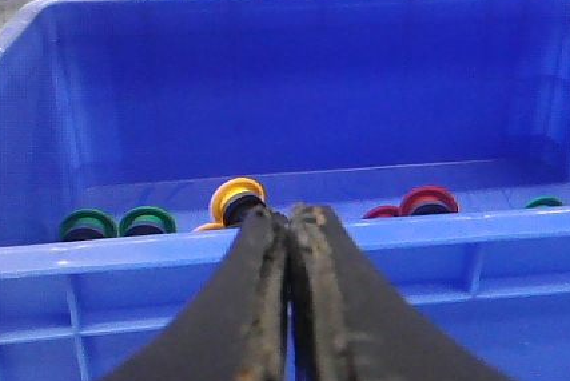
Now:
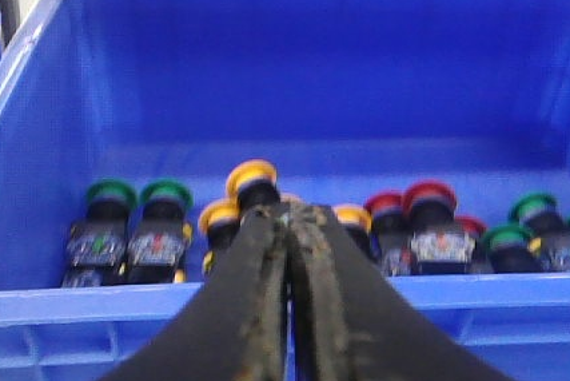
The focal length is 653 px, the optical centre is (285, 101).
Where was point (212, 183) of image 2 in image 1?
[198, 215]
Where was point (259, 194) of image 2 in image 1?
[246, 207]
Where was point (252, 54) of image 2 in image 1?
[234, 74]
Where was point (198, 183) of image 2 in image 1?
[182, 214]
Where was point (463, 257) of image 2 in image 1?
hidden
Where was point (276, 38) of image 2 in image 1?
[258, 56]
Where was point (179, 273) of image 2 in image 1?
hidden
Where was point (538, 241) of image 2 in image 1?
hidden
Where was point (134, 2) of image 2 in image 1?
[109, 24]
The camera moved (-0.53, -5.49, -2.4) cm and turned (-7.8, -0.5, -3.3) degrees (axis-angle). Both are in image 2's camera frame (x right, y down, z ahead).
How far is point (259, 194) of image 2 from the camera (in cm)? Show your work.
In image 1: (246, 207)
Lens distortion: small
Without the rotation = (246, 207) rotated by (7.8, 0.5, 3.3) degrees = (249, 115)
Shift in y = 115 - 194 = -79 px
Pixels from centre = 115 - 101 = 14 px
Depth = (focal length · move down - pixels from centre · move ahead) / shift = (653 · (-5.49) - 14 · (-2.4)) / (-79) = (-3584.97 - (-33.6)) / (-79) = -3551.37 / (-79) = 45.0 cm
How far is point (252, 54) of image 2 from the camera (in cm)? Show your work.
In image 1: (234, 74)
Lens distortion: small
Without the rotation = (234, 74) rotated by (7.8, 0.5, 3.3) degrees = (243, -19)
Shift in y = -19 - 54 = -73 px
Pixels from centre = -19 - 101 = -120 px
Depth = (focal length · move down - pixels from centre · move ahead) / shift = (653 · (-5.49) - (-120) · (-2.4)) / (-73) = (-3584.97 - 288) / (-73) = -3872.97 / (-73) = 53.1 cm
